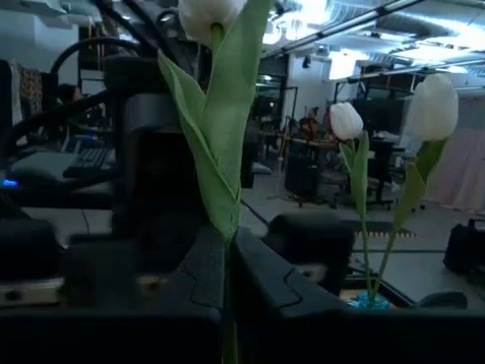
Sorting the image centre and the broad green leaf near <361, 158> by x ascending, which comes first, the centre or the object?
the centre
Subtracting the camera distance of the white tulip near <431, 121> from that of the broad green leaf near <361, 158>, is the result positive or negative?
positive
